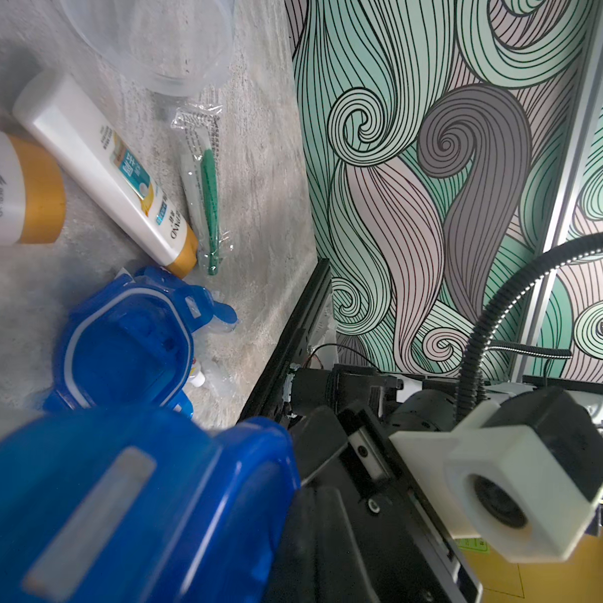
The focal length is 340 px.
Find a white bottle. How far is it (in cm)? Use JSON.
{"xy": [54, 109], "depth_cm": 14.7}
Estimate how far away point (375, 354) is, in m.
0.808
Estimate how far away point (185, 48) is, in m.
0.251
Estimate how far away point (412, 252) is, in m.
0.665
